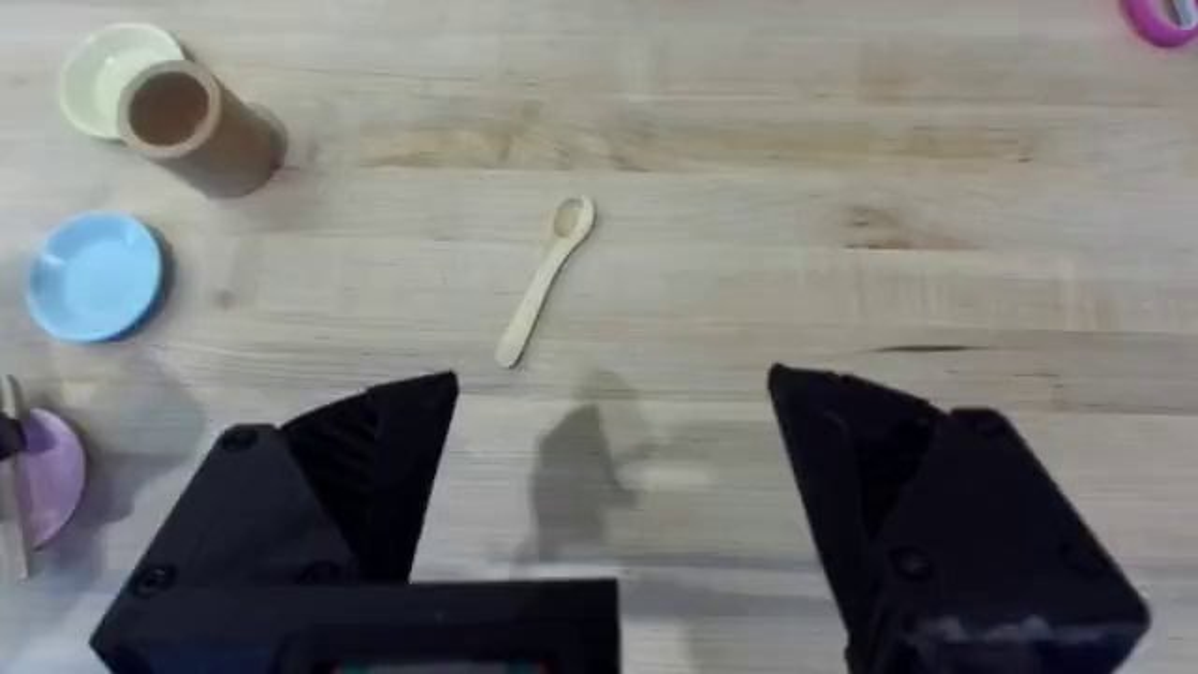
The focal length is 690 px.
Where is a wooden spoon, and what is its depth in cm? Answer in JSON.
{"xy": [545, 281], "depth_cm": 39.4}
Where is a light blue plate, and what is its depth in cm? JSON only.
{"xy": [94, 276], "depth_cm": 40.6}
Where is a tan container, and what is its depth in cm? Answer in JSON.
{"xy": [188, 122], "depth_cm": 38.9}
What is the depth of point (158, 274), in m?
0.397
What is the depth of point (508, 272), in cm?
40.0
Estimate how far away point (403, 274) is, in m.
0.403
